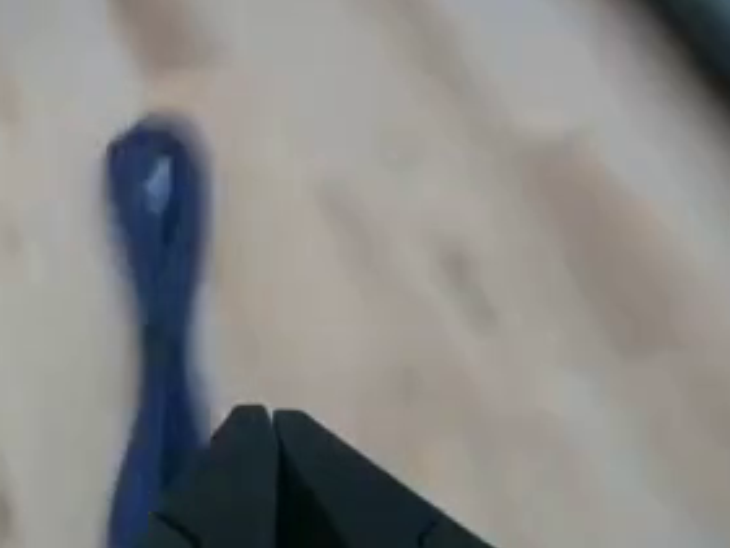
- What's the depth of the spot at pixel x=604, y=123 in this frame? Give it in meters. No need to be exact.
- 0.35 m, roughly.
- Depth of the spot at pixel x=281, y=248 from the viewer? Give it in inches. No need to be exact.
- I'd say 11 in.
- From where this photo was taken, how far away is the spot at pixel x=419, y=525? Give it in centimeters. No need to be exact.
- Close to 7 cm.
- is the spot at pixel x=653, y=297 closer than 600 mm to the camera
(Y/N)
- Y.
